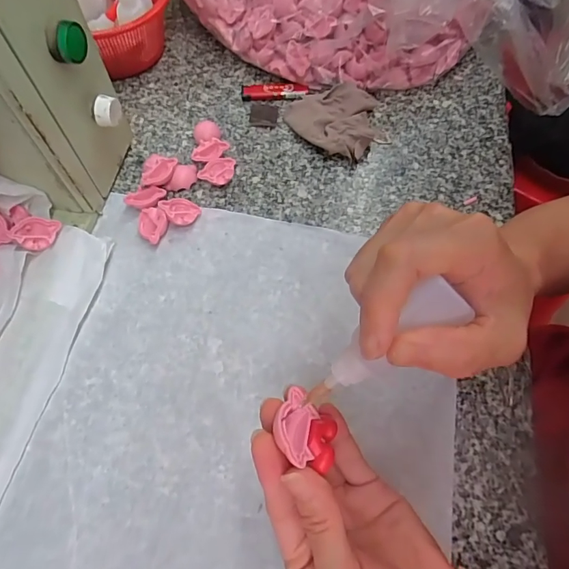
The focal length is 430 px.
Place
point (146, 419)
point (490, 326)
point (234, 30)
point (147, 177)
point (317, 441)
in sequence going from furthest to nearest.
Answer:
point (234, 30) → point (147, 177) → point (146, 419) → point (317, 441) → point (490, 326)

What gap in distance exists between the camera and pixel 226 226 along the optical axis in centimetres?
39.6

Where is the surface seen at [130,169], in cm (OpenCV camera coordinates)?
(-15.8, -11.8, 42.9)

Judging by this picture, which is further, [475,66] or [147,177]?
[475,66]

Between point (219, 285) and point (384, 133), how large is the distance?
0.803 feet

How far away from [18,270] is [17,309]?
0.108 feet

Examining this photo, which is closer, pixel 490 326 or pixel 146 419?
pixel 490 326

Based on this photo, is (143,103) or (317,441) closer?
(317,441)

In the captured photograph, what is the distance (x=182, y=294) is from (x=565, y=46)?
56.9 cm

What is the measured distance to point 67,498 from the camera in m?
0.299

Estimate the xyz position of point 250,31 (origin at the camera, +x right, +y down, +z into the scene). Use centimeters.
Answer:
(-3.7, -27.8, 45.0)

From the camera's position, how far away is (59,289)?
358mm

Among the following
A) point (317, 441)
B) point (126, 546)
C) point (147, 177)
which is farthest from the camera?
point (147, 177)

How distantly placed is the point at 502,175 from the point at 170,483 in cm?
40.7

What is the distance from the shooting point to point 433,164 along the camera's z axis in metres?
0.433

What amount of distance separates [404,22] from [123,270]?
0.370 metres

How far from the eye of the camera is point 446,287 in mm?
174

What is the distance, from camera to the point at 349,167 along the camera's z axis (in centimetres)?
43.1

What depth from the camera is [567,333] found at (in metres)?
0.467

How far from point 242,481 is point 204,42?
1.617 ft

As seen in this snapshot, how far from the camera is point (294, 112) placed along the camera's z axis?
44.6 cm

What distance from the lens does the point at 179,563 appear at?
0.282m

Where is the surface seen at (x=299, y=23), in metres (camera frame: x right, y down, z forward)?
(0.016, -0.282, 0.445)
